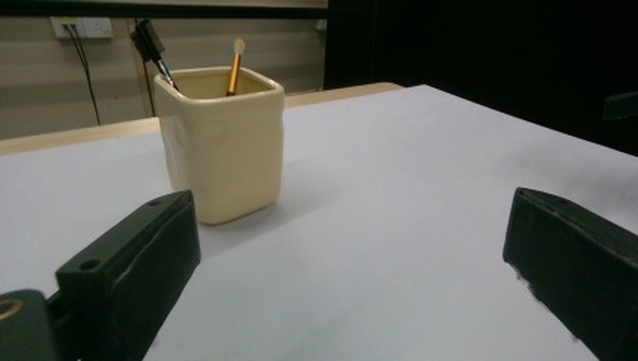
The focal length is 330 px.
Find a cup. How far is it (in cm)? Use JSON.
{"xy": [220, 143], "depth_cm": 23.1}
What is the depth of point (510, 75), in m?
1.028
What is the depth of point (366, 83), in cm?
159.3
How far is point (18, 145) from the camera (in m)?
0.394
